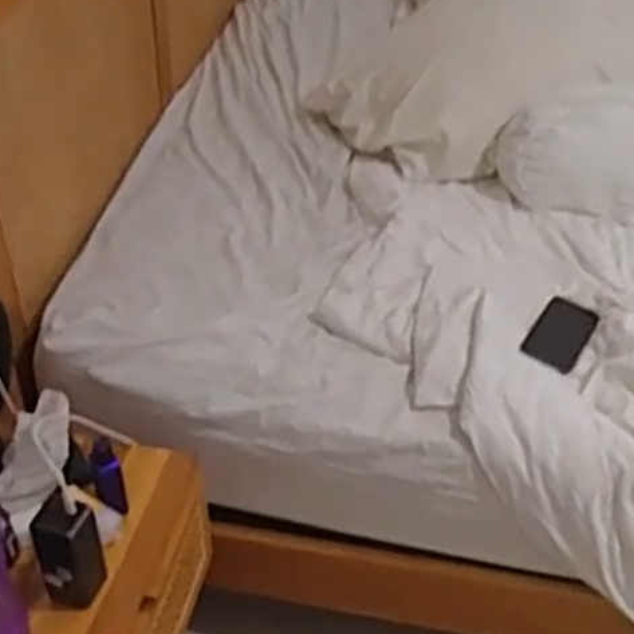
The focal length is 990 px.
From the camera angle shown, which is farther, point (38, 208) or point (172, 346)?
point (38, 208)

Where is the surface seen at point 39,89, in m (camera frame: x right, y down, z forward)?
(-0.437, -0.358, 1.546)

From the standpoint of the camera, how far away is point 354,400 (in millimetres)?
1399

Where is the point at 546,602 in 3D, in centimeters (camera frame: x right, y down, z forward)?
(33.8, 42.1, 145.7)

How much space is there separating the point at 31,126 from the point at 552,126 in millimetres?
877

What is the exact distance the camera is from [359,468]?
1.393 metres

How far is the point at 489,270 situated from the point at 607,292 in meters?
0.193

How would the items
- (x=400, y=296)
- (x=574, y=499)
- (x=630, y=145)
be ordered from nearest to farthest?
(x=574, y=499), (x=400, y=296), (x=630, y=145)

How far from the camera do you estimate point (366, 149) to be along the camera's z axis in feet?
6.248

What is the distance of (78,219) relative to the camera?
1741 mm

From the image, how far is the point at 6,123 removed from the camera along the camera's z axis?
4.645 feet

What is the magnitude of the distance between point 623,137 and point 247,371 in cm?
80.9

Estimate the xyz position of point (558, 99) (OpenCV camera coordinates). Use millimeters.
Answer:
(420, -378, 1767)

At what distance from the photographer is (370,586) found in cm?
151.0

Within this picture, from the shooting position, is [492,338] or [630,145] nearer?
[492,338]

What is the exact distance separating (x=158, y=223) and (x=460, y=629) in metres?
0.844

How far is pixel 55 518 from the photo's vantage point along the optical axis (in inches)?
39.12

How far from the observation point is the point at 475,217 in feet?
5.669

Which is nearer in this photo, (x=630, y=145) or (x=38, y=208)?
(x=38, y=208)

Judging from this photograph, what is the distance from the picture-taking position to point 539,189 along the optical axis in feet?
5.758

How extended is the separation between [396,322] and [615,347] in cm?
31.7

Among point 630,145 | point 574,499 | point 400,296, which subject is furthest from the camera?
point 630,145

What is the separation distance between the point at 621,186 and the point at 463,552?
729mm
